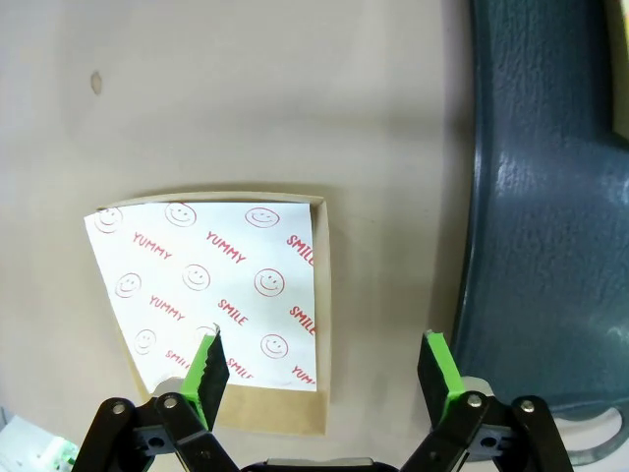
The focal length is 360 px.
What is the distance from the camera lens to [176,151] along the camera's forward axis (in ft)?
0.63

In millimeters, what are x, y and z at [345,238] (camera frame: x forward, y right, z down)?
(195, 16, -3)

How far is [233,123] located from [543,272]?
0.648ft

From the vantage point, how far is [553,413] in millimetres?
204

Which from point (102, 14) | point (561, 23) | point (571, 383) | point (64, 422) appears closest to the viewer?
point (561, 23)

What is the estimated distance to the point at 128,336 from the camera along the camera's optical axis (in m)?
0.20

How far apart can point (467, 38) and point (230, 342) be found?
23.1cm

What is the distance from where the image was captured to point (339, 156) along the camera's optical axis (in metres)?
0.18

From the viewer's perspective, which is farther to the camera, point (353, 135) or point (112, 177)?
point (112, 177)

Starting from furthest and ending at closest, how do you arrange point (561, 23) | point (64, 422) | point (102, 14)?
point (64, 422) → point (102, 14) → point (561, 23)

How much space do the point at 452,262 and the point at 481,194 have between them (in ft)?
0.14

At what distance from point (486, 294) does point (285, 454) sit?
0.19 m

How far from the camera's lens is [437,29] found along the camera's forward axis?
0.523 ft

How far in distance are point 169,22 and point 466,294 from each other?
23.9cm

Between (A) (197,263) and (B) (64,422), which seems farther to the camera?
(B) (64,422)

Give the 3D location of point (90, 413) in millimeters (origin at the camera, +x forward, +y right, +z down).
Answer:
(267, -217, 163)

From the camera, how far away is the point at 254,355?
0.726ft

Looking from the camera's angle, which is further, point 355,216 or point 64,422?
point 64,422

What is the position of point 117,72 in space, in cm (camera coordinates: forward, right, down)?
(18.4, -12.6, -11.0)

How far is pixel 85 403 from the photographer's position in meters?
0.26

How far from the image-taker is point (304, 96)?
17.8cm

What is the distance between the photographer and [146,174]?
0.20 metres

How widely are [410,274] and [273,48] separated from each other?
0.15m
